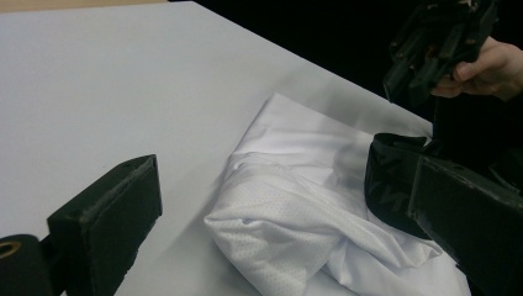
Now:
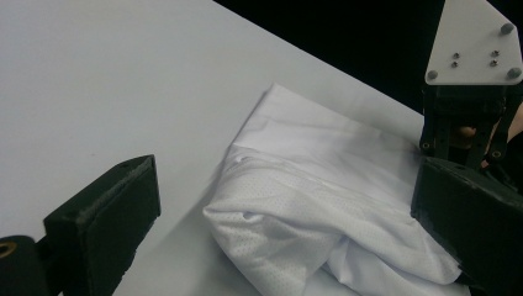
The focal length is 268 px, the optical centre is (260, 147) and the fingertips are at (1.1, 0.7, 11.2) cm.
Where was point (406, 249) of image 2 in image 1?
[403, 250]
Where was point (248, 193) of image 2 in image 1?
[246, 199]
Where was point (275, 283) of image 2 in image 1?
[276, 285]
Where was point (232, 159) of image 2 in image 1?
[232, 167]
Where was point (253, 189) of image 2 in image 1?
[251, 195]
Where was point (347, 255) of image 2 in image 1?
[346, 257]
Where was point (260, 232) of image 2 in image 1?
[260, 237]
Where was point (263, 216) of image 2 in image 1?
[262, 221]
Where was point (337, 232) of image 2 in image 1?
[335, 234]
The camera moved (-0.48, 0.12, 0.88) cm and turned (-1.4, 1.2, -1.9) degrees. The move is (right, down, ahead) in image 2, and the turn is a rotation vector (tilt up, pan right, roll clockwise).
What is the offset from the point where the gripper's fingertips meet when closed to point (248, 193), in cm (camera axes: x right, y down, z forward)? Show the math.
Match in image 1: (246, 199)
Lens distortion: small
With the camera's turn undone = (246, 199) rotated by (1.4, -1.2, 1.9) degrees = (239, 192)
Disparity in x = 239 - 248 = -9 px, too small to triangulate
Estimated depth ≈ 14.6 cm
Right of the camera = (x - centre x) * depth / focal length = (248 - 260) * 14.6 / 268 = -0.7 cm
Down from the camera = (y - centre y) * depth / focal length = (193 - 147) * 14.6 / 268 = 2.5 cm
From the fingertips = (right, down, depth) - fingertips = (-0.7, 2.5, 14.6) - (1.1, 0.7, 11.2) = (-1.8, 1.8, 3.4) cm
Is that point where the fingertips would close? no
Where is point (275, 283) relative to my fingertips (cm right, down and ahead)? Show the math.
Match in image 1: (276, 285)
Lens distortion: small
With the camera's turn undone = (276, 285) rotated by (1.4, -1.2, 1.9) degrees = (266, 277)
Disparity in x = 266 - 275 = -9 px, too small to triangulate
Estimated depth ≈ 14.0 cm
Right of the camera = (x - centre x) * depth / focal length = (275 - 260) * 14.0 / 268 = 0.8 cm
Down from the camera = (y - centre y) * depth / focal length = (283 - 147) * 14.0 / 268 = 7.1 cm
From the fingertips = (right, down, depth) - fingertips = (0.8, 7.1, 14.0) - (1.1, 0.7, 11.2) = (-0.3, 6.4, 2.8) cm
Is that point where the fingertips would close? no
